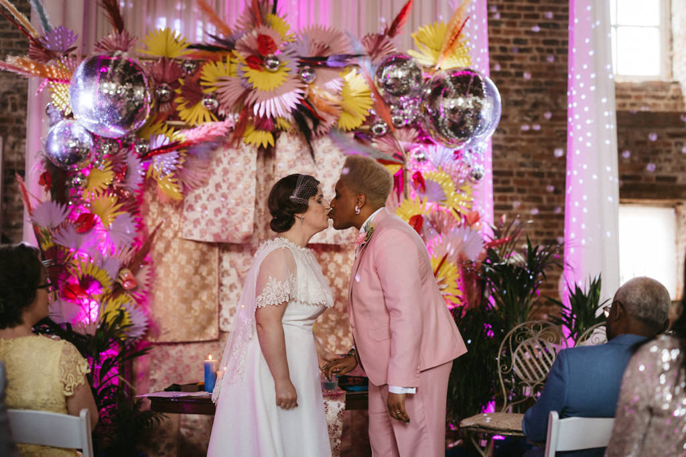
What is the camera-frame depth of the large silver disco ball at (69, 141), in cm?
382.6
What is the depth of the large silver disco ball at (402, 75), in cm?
398.2
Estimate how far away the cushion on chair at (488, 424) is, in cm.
360.6
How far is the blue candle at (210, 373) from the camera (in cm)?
332.0
